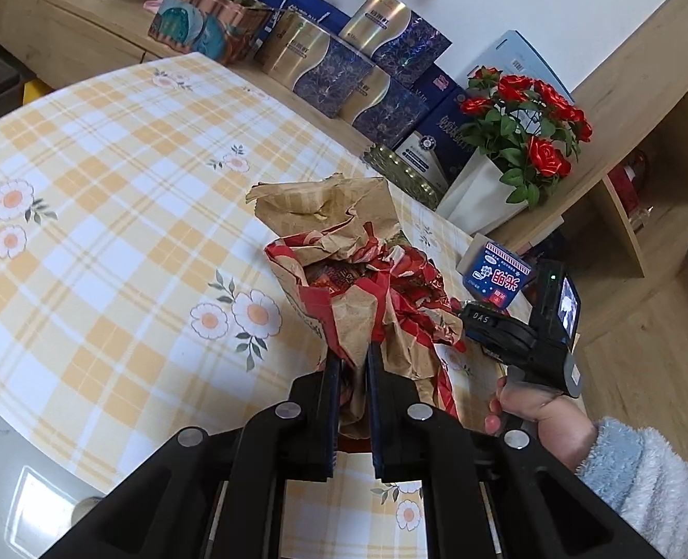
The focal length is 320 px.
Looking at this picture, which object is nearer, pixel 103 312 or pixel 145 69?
pixel 103 312

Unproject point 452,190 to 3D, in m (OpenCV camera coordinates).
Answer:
(0.244, -0.199, 0.672)

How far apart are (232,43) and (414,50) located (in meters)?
0.398

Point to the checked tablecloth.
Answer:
(94, 213)

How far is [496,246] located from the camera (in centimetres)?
46.4

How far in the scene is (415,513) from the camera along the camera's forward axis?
19.8cm

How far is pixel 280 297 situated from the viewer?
0.249 m

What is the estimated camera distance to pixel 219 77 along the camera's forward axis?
1.335ft

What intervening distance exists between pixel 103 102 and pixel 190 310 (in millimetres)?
258

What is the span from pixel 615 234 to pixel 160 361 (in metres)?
1.149

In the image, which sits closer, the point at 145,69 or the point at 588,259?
the point at 145,69

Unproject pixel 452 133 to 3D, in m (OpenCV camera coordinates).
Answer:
(0.286, -0.386, 0.749)

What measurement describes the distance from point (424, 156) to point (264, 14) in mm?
552

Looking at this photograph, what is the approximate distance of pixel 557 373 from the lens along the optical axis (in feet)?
0.677

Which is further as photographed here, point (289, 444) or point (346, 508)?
point (346, 508)

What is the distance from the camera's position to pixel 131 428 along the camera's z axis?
127 millimetres

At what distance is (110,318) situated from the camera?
0.151 metres

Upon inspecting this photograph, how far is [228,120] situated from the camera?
350 mm
